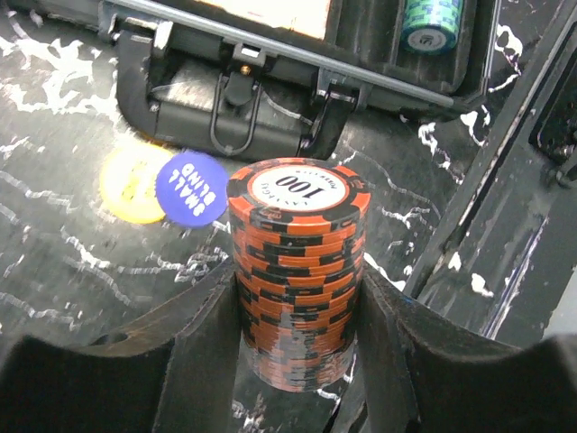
From where the picture was taken, the open case near column 182, row 94 is about 256 millimetres away.
The z-distance from the camera to the yellow button near column 131, row 186 is 246 millimetres.
The picture puts the spot at column 386, row 373 at a depth of 87 millimetres.
Comparing how far the spot at column 209, row 387 and the spot at column 61, row 262 are from the camera, the nearer is the spot at column 209, row 387.
Relative to the camera, the spot at column 13, row 206 sits at a depth of 232 millimetres.
A string stretched from the yellow button near column 131, row 186 to the spot at column 61, row 262 would measure 61 millimetres.
